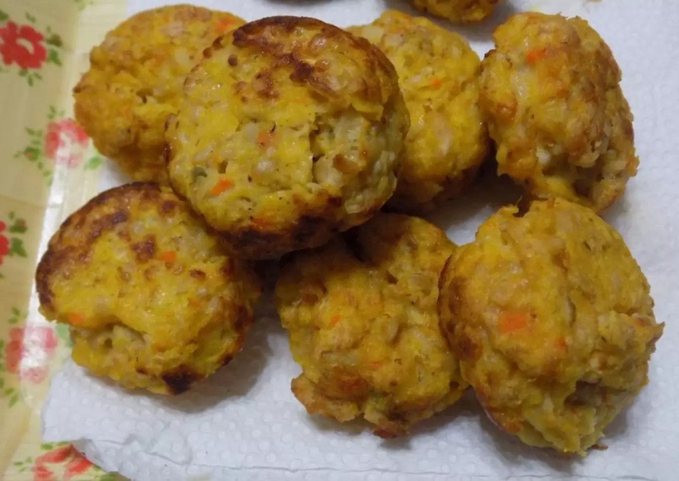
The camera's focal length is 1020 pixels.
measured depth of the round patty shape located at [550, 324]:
0.245 m
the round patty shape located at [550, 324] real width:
0.063 m
